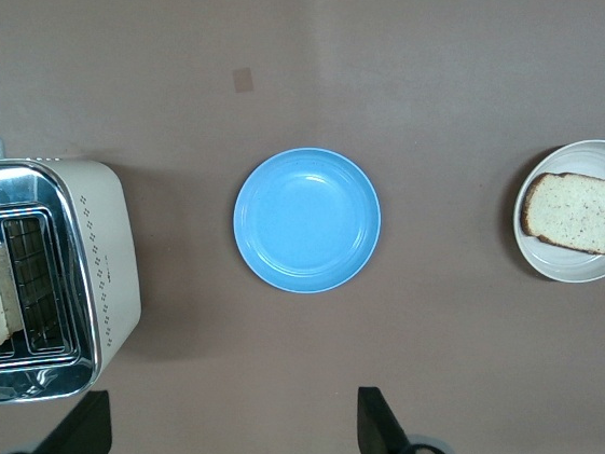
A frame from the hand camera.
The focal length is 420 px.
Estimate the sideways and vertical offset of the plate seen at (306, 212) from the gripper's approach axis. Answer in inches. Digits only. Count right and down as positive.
(2.7, -2.5)
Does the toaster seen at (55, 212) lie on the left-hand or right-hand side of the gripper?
left
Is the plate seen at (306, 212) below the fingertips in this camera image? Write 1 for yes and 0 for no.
0
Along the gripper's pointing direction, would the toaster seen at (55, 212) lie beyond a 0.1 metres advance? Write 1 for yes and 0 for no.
1
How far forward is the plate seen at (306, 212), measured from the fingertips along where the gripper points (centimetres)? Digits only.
42.0
